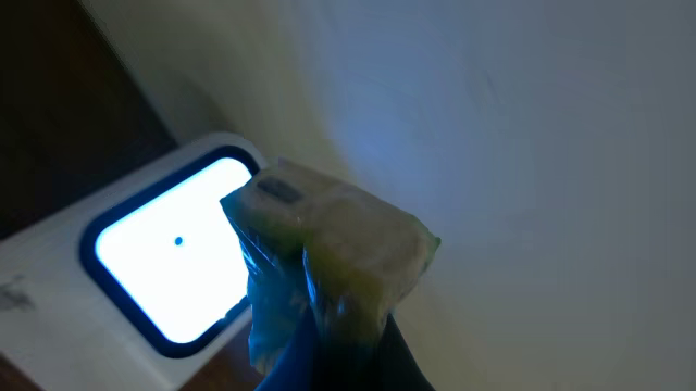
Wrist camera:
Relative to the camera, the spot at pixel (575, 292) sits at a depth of 20.5 cm.
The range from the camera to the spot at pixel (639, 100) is 14.9 cm.
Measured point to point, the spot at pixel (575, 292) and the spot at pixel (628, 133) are 9.9 cm apart.
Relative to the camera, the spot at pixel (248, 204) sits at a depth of 8.8 cm.
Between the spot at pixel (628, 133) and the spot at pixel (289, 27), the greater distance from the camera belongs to the spot at pixel (289, 27).
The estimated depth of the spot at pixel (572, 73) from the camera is 15.3 cm.
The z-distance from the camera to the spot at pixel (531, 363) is 24.6 cm.
